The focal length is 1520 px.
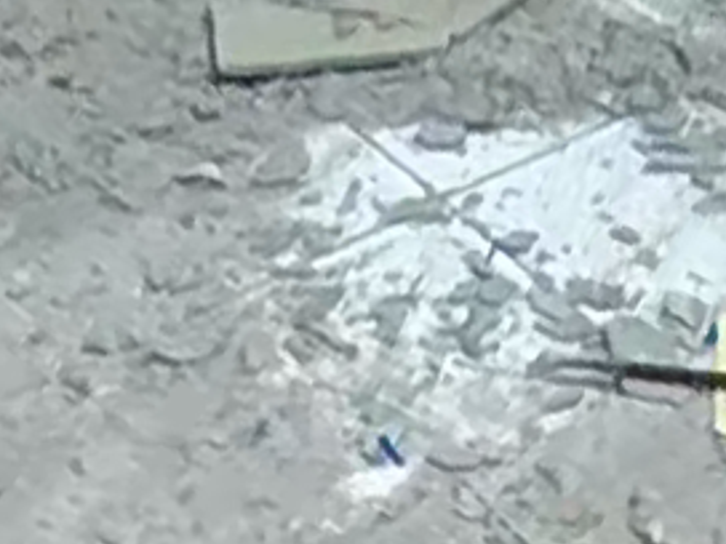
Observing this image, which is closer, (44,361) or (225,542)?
(225,542)

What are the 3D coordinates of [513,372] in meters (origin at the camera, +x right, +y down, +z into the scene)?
(0.098, 0.065, 0.987)

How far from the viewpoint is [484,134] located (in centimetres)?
117.0

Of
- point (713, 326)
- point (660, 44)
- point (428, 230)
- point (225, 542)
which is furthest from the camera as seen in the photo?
point (660, 44)

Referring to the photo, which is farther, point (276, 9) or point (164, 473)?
point (276, 9)

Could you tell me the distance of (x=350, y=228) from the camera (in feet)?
3.617

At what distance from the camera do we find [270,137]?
118.6 cm

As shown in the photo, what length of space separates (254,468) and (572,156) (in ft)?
1.233

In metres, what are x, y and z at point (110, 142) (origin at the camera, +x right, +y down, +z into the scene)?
(-0.195, -0.101, 1.190)

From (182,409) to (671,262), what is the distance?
34.6cm

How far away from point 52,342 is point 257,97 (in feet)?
0.994

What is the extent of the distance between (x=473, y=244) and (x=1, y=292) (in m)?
0.329

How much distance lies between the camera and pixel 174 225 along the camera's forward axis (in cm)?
111.1

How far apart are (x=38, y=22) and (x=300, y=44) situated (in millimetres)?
239

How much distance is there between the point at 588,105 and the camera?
118.8 centimetres

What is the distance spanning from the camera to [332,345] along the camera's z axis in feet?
3.321

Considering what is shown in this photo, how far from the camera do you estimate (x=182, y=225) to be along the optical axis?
1112 millimetres

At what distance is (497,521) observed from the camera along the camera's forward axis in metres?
0.885

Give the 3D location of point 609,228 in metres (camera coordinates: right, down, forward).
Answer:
(0.177, -0.031, 1.082)

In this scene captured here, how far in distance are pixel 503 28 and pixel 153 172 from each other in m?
0.335

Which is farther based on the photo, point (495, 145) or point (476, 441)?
point (495, 145)

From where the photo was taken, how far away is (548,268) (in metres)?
1.065

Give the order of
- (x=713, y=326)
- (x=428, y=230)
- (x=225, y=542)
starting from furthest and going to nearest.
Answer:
(x=428, y=230) > (x=713, y=326) > (x=225, y=542)
